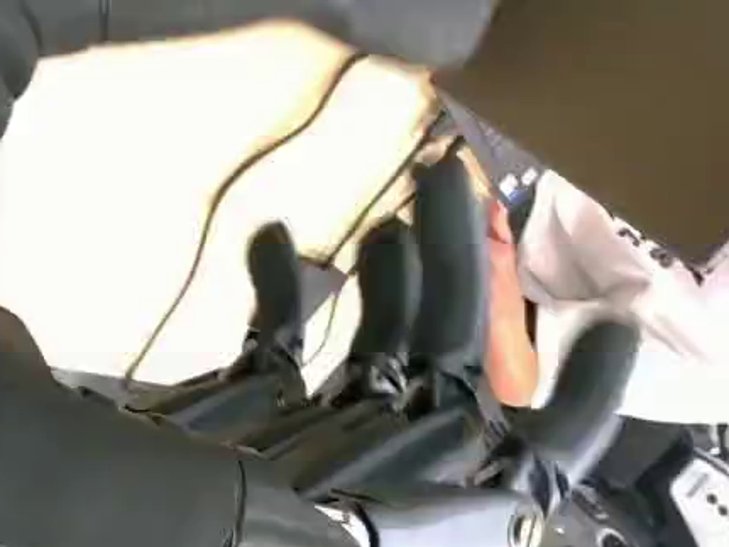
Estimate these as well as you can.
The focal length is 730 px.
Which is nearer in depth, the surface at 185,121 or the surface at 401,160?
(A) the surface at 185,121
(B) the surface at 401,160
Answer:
A
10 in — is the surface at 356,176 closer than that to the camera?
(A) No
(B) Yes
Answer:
A
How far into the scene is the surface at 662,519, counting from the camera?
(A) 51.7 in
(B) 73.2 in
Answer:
B
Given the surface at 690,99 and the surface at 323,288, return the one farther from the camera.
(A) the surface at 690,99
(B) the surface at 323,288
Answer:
B
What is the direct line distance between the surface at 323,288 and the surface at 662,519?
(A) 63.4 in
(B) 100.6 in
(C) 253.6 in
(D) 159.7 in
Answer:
A
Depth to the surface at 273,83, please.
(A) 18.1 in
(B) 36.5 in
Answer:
A
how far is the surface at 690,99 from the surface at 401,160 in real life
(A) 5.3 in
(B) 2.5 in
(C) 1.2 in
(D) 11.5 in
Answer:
D
